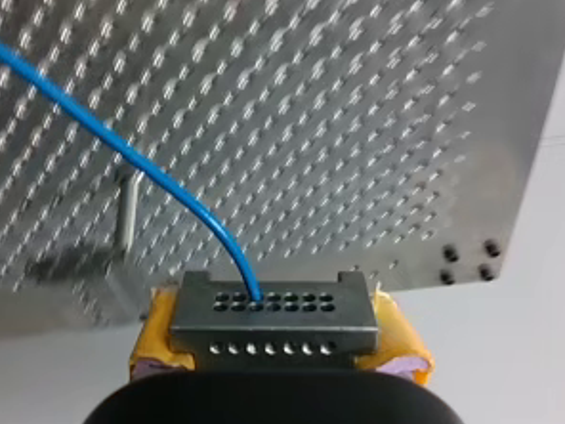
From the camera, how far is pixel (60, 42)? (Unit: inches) 11.2 inches.
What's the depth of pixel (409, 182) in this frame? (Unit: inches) 14.9 inches.
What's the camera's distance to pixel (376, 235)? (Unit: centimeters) 41.5 centimeters.
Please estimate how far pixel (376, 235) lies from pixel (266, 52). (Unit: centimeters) 17.0 centimeters.
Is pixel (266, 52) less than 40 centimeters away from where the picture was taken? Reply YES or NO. YES.
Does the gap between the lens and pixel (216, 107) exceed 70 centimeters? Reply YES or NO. NO.
